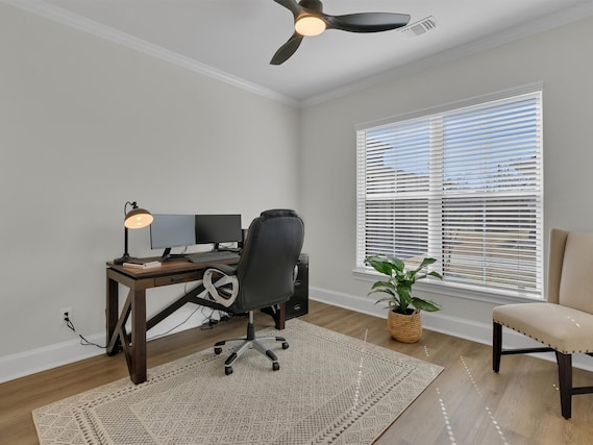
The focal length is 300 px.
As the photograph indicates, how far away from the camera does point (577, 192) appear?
2.22 metres

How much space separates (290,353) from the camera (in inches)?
95.8

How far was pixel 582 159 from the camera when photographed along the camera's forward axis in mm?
2204

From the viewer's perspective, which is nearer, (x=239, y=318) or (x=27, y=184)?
(x=27, y=184)

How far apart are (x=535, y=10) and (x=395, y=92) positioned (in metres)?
1.26

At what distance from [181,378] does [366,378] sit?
4.18 feet

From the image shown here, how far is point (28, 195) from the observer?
7.24 feet

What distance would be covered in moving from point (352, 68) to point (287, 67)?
696mm

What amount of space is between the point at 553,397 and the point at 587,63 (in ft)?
7.68

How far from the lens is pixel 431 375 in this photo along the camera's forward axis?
2100 mm

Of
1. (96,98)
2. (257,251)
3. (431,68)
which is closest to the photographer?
(257,251)

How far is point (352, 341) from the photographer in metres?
2.68

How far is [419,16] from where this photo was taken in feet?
7.60

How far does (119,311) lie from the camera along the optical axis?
2.65 metres

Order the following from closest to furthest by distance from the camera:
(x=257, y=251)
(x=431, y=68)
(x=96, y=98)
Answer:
(x=257, y=251)
(x=96, y=98)
(x=431, y=68)

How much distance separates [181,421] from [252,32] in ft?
9.33

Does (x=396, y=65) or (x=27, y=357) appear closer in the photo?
(x=27, y=357)

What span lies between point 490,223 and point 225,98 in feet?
9.71

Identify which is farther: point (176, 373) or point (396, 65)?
point (396, 65)

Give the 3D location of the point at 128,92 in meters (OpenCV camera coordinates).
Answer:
(-1.48, -1.15, 2.68)

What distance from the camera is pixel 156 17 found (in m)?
2.36

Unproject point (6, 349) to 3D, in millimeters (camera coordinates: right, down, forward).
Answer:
(-2017, 887, 2128)

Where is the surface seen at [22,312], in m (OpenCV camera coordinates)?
(-1.97, 0.64, 2.19)
